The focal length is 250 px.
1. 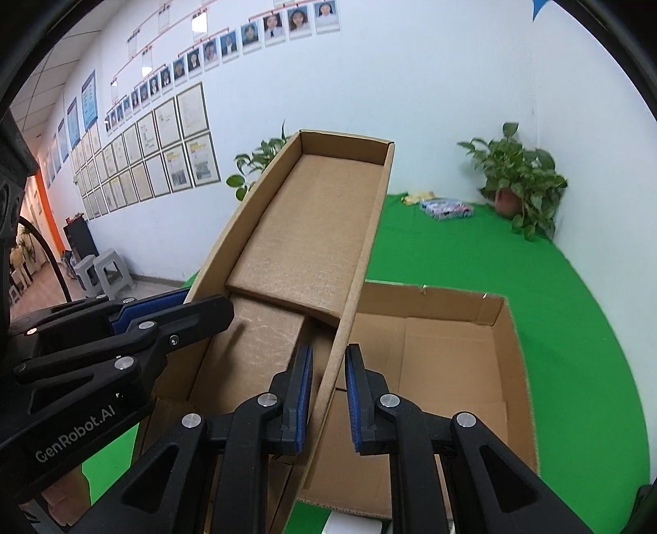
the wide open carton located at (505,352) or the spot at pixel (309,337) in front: the spot at pixel (309,337)
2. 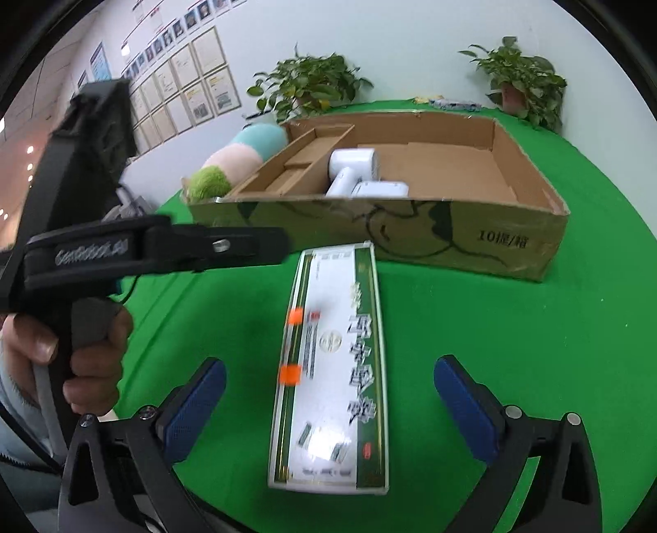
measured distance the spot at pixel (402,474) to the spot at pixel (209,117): 1.952 m
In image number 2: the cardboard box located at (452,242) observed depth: 0.195 m
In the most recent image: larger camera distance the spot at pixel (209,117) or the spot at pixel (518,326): the spot at pixel (209,117)
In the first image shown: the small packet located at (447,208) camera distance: 0.819 m
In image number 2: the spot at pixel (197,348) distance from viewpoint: 0.214 m
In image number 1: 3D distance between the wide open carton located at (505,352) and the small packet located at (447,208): 0.638 m
